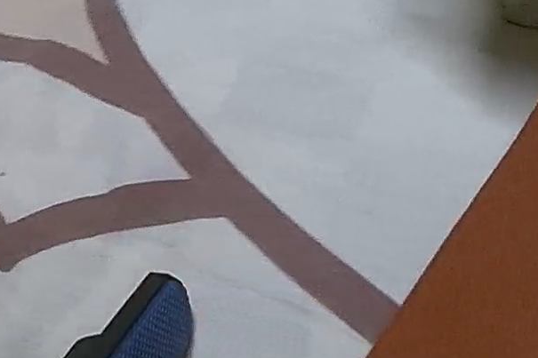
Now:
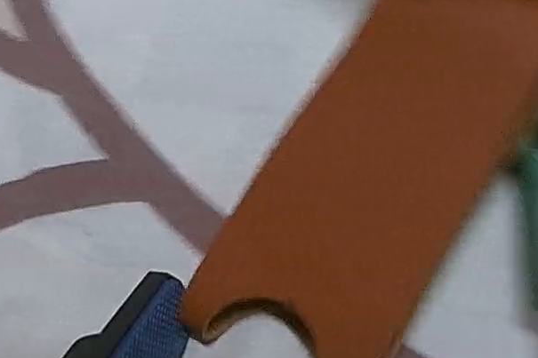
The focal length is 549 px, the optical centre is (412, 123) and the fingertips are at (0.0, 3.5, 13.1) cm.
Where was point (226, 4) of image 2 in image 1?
[307, 37]
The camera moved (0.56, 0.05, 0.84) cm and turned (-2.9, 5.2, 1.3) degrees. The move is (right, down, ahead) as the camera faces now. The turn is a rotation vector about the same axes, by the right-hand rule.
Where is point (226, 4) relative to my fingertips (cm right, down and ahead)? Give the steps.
In image 1: (307, 37)
Lens distortion: too large to triangulate
Depth by eye ≈ 14.1 cm
Right of the camera ≈ -5.1 cm
Down from the camera ≈ -3.2 cm
From the fingertips = (right, down, depth) − fingertips = (-5.1, -3.2, 14.1) − (0.0, 3.5, 13.1) = (-5.1, -6.7, 1.0) cm
Between the fingers? no
